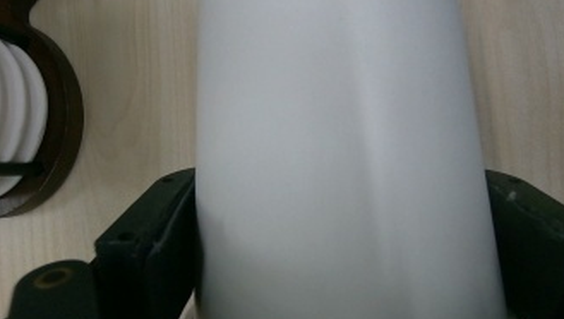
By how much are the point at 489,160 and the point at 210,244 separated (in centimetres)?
13.3

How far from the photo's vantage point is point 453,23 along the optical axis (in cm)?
6.6

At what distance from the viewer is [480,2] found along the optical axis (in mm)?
155

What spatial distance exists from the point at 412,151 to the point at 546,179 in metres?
0.128

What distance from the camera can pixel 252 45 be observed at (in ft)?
0.202

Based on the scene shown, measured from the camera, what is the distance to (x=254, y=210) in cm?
5.9

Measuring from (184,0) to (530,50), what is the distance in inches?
6.32

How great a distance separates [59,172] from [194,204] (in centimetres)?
15.1

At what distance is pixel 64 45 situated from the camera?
0.203 meters

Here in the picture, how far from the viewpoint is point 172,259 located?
0.212ft

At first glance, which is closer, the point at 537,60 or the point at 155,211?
the point at 155,211

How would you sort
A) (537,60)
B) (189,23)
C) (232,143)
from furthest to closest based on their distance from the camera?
(189,23), (537,60), (232,143)

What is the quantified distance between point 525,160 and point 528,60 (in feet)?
0.137

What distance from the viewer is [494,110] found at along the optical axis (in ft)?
0.498

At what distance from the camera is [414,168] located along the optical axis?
5.5 centimetres

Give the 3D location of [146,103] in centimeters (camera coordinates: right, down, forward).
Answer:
(-6.7, -2.8, 19.1)

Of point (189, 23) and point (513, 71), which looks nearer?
point (513, 71)

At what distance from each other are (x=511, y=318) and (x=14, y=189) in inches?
8.49

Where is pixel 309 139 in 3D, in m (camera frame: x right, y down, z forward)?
(0.004, -0.003, 0.057)

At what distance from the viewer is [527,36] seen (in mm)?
150

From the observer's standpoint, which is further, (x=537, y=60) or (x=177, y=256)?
(x=537, y=60)

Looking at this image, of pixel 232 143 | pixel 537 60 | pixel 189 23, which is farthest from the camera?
pixel 189 23

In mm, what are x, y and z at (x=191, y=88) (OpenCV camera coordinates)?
(-44, -35, 185)
